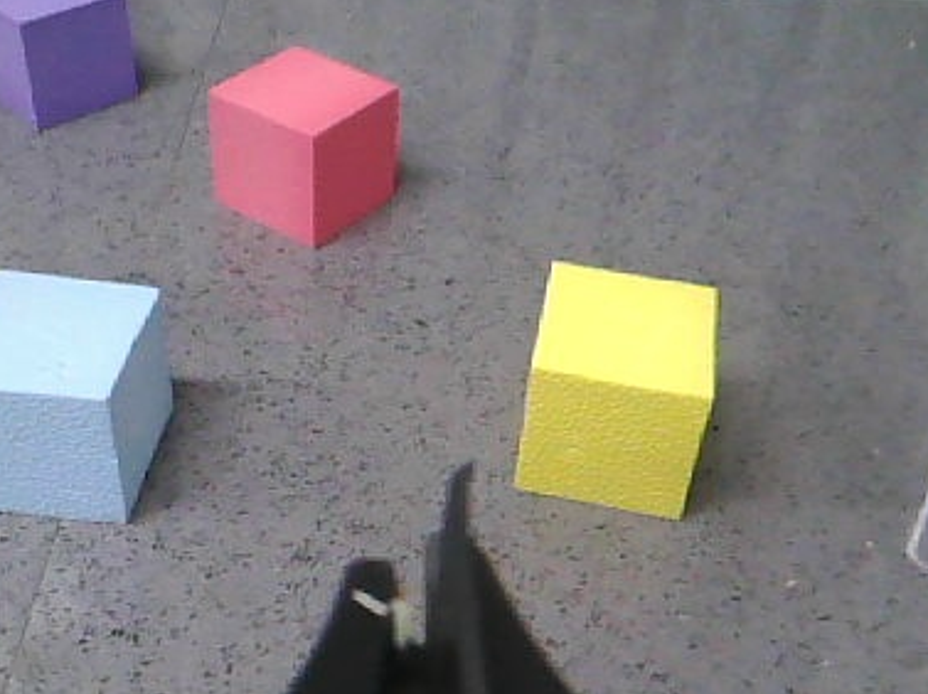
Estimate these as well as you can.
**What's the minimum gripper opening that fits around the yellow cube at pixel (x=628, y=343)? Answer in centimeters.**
5.8 centimeters.

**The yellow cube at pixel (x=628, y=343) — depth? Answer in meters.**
0.410 meters.

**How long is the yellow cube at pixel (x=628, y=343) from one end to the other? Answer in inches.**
3.2 inches.

